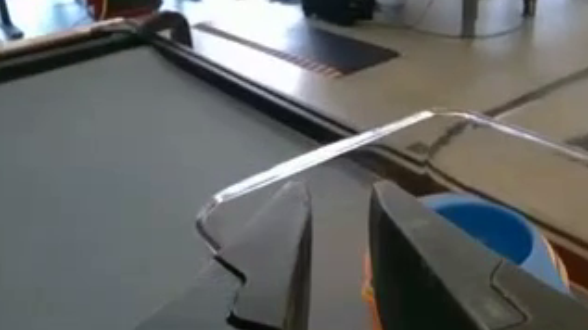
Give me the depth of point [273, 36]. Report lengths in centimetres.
387.7
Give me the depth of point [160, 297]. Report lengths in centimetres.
34.9
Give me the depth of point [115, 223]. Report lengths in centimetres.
41.4
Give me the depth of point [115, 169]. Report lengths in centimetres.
48.0
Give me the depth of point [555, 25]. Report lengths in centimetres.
368.8
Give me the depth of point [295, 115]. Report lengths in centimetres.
52.4
